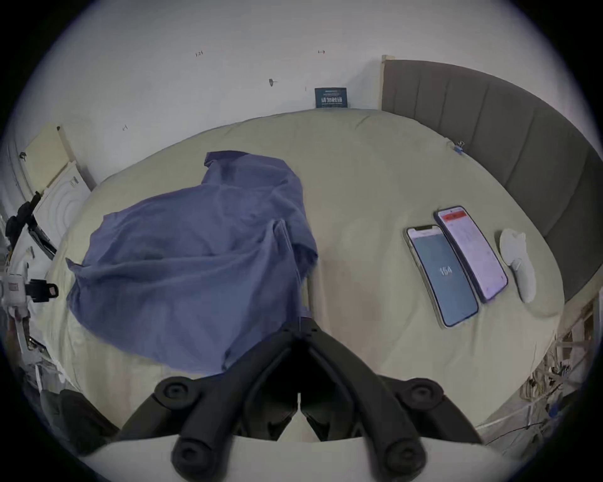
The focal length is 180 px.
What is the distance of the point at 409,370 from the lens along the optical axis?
12.4 centimetres

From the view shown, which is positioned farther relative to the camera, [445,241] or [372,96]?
[372,96]

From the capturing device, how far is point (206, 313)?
0.168 m

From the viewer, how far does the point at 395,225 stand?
0.230 metres

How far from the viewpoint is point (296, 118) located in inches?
24.79

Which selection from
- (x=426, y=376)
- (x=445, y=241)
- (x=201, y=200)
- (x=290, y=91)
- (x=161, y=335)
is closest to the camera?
(x=426, y=376)

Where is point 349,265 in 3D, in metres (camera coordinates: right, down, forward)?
(0.056, 0.027, 0.202)

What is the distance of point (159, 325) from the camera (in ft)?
0.516

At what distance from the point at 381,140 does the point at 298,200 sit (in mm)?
329

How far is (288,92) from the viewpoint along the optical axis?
71.7 centimetres

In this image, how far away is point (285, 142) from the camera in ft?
1.428

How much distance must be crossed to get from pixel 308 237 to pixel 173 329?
0.652 ft

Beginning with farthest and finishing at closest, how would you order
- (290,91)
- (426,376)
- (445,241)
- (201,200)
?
(290,91) > (201,200) > (445,241) > (426,376)

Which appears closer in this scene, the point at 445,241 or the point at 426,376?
the point at 426,376

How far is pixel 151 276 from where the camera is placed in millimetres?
189

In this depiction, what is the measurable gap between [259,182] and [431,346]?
34.5 centimetres

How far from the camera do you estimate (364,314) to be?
16.6 centimetres

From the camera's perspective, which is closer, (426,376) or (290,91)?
(426,376)

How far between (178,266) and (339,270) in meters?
0.207

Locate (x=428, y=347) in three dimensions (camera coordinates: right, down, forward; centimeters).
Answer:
(13.2, 11.0, 13.4)

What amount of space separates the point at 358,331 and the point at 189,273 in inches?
8.16

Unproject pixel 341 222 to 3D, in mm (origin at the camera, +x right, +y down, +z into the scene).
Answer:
(55, -27, 241)

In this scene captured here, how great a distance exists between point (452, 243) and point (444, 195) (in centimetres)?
11.2
